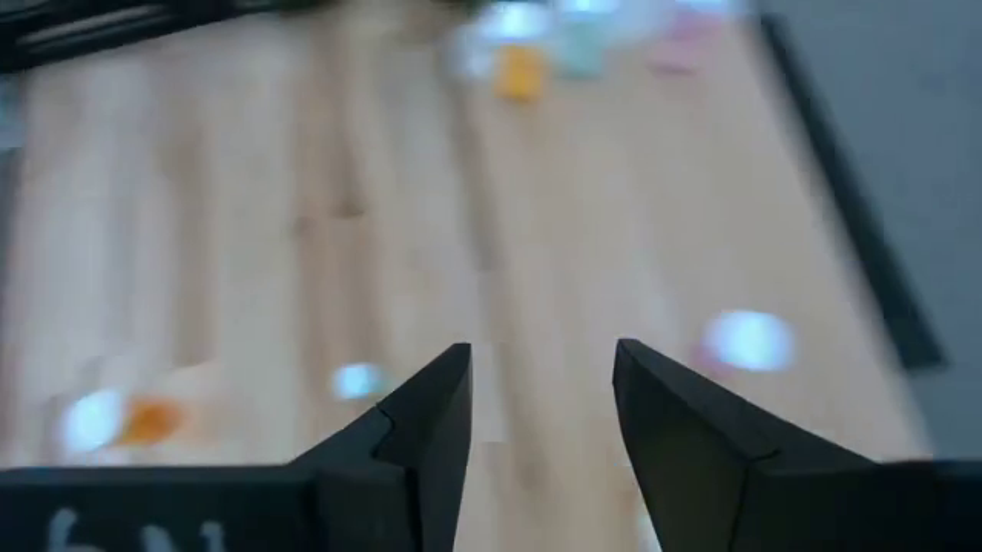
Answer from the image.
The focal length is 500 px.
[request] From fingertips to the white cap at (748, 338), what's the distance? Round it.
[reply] It measures 8 in.
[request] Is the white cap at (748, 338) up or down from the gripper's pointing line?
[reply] You'd move down.
